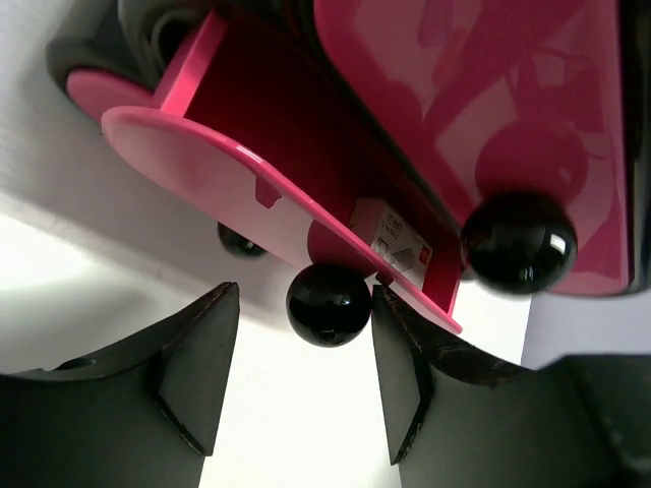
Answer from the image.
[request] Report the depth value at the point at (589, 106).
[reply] 8.0 centimeters.
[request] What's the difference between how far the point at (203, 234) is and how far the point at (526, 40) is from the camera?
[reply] 14.1 centimeters.
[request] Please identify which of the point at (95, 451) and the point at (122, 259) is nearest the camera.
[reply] The point at (95, 451).
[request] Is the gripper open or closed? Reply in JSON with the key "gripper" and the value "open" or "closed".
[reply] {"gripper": "open"}
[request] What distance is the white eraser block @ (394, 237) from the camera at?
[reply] 18.2 centimeters.
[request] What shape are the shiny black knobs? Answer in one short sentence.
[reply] The shiny black knobs are round, like balls.
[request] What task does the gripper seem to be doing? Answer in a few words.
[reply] Opening or closing a drawer
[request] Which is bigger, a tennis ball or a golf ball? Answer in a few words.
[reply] A tennis ball
